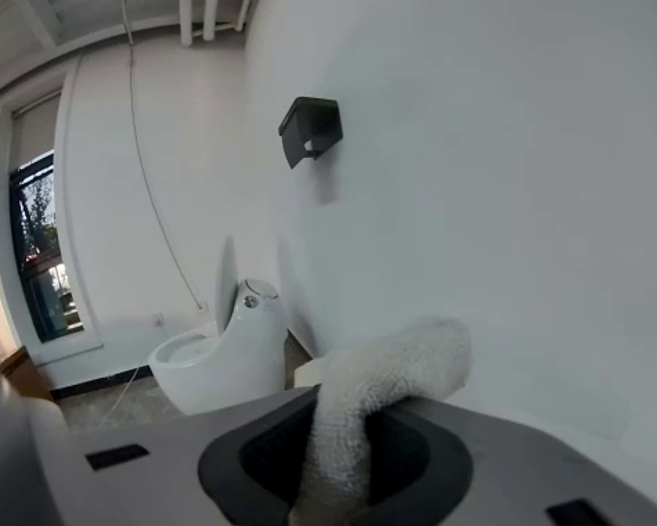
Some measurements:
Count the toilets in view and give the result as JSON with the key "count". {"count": 1}
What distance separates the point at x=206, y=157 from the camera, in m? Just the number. 1.438
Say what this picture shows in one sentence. A wide-angle view of a white-walled bathroom with a white toilet near a window, a dark holder mounted on the wall, and a fluffy white cloth hanging out of a dark oval opening in a grey surface in the foreground.
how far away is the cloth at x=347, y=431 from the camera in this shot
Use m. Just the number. 0.068
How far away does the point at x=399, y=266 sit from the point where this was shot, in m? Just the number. 0.460
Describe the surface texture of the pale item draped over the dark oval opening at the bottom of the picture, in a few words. fluffy, looped, towel-like
